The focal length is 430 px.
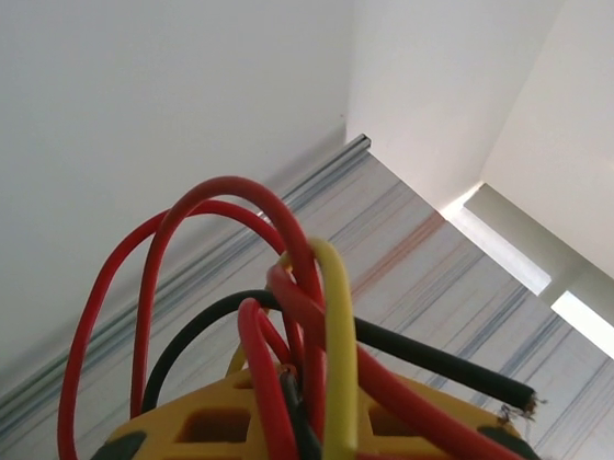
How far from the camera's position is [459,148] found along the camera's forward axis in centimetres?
174.7

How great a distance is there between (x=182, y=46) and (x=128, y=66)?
0.081 metres

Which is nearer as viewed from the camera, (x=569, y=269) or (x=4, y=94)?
(x=4, y=94)

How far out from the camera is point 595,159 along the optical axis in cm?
169.7

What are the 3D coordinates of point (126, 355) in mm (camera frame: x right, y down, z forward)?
(-349, 243, 823)

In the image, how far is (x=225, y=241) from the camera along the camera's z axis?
3.029 ft

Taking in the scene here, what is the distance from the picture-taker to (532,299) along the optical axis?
850 millimetres

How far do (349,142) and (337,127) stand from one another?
0.153ft

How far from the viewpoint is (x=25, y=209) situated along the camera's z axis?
1.936ft

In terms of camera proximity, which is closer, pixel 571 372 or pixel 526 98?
pixel 571 372

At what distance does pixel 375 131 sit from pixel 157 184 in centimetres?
64.6

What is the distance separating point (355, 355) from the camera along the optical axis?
0.062m

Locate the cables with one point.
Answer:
(286, 291)

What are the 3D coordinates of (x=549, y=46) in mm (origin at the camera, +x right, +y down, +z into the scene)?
(873, -659, 1515)

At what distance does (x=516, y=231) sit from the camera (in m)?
2.396

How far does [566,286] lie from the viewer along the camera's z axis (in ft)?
7.641

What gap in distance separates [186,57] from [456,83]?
3.131 feet

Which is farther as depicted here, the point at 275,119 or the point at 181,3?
the point at 275,119
